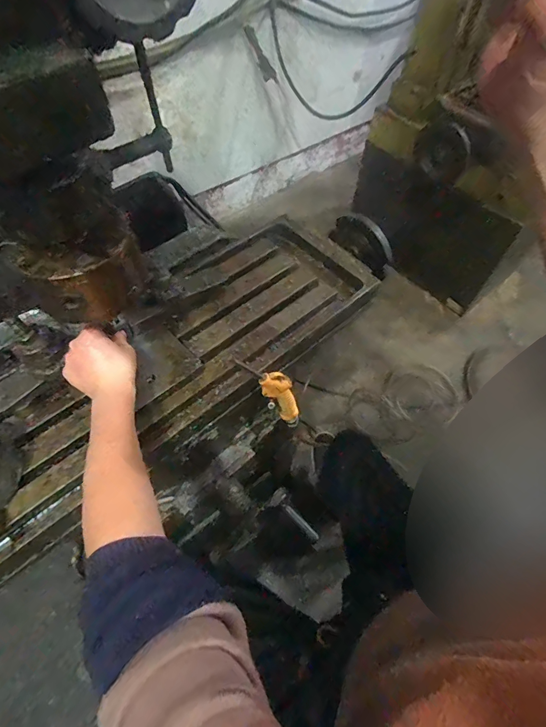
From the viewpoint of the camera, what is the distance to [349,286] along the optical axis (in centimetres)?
68.1

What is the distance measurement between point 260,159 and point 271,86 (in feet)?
1.26

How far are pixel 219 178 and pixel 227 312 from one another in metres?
1.79

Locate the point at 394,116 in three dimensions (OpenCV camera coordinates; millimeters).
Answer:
(470, -960, 1480)

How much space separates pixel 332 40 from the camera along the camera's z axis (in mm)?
1869

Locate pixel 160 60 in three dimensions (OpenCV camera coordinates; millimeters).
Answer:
(-485, -1307, 1642)

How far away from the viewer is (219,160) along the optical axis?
210.1 centimetres

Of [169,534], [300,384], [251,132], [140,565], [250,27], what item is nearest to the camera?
[140,565]

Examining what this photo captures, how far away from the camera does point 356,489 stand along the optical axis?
3.645 feet

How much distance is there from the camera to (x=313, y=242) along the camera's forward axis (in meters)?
0.71

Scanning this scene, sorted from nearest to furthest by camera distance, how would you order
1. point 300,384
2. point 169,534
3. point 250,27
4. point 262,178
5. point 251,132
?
point 169,534 → point 300,384 → point 250,27 → point 251,132 → point 262,178

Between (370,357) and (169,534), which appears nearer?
(169,534)

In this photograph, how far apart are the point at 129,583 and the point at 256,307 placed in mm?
428

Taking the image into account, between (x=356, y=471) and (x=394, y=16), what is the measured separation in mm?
1910

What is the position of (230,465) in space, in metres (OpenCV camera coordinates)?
(-0.072, 0.175, 0.652)

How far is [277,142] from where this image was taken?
2136 millimetres

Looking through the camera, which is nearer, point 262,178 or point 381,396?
point 381,396

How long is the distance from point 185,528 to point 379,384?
1.10 m

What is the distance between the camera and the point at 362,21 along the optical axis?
5.680 feet

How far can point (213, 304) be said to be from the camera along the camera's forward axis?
615 mm

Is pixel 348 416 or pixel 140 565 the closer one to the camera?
pixel 140 565

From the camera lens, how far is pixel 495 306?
74.48 inches

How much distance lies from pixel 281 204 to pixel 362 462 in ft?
6.07
